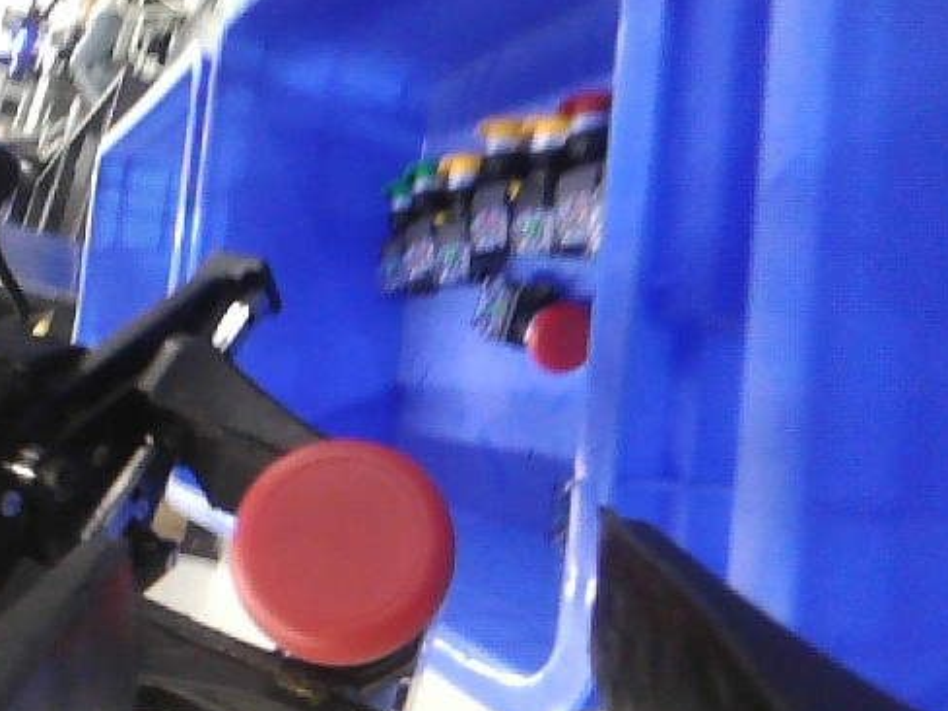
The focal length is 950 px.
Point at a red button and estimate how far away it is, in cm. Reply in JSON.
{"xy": [342, 544], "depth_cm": 16.1}
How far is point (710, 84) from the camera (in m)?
0.25
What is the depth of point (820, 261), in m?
0.19
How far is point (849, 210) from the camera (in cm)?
19.7
